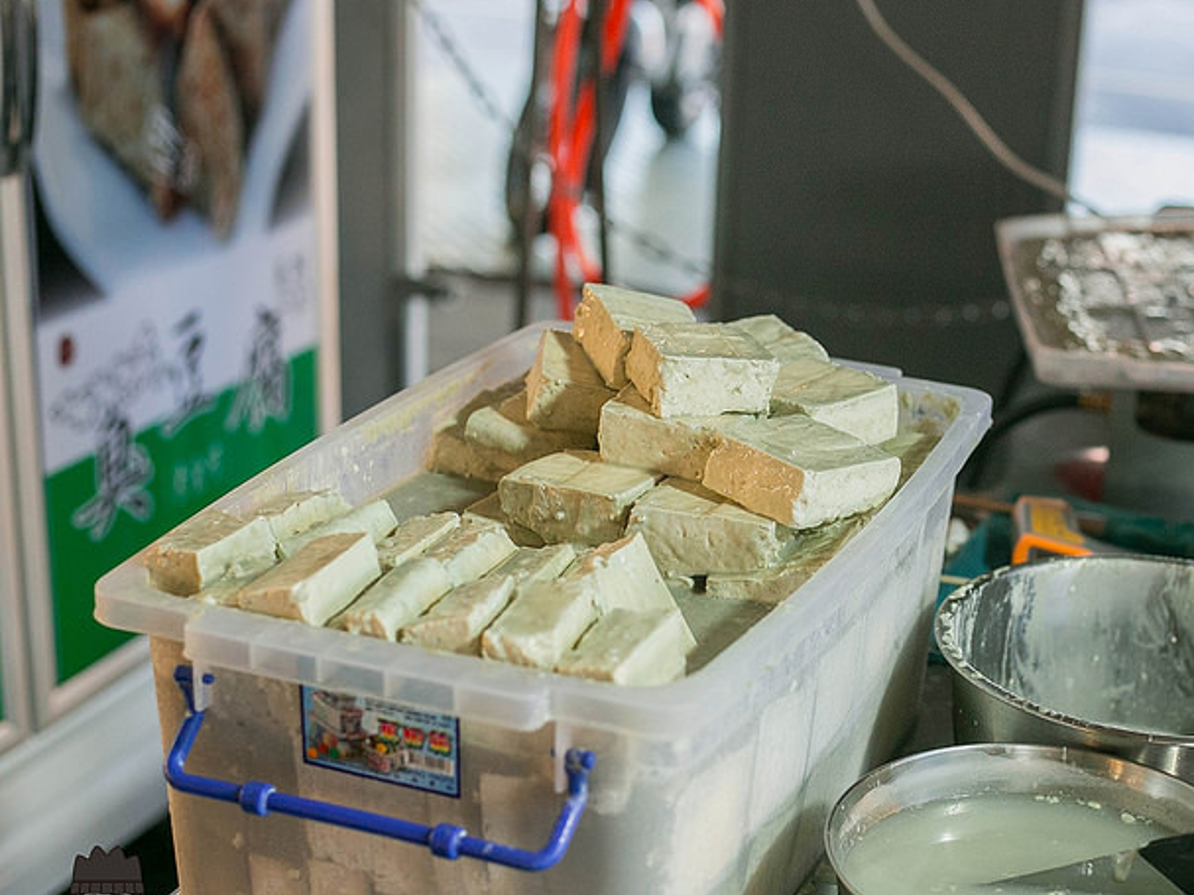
Input: What distance separates the blue container handle near (372, 821) from the camera? (in feet)
Output: roughly 4 feet
Input: Now find how far the point at (50, 543) is from the stack of tofu block near (587, 502). (in feet)
Output: roughly 4 feet
Input: distance camera the fermented tofu piece near (797, 469)
(in feet)
Output: roughly 4 feet
Input: The stack of tofu block near (587, 502) closer than the point at (79, 292)? Return a boolean.
Output: true
Input: How far apart, point to point, are the fermented tofu piece near (797, 469) and the blue container handle near (372, 821)? (in feet)
Output: roughly 1 foot
Input: Which is closer to where the photo was taken from, the point at (1175, 654) or the point at (50, 543)?
Output: the point at (1175, 654)
Input: If I'm looking through this camera, how far away is the point at (152, 362)? (in feet)
Output: roughly 8 feet
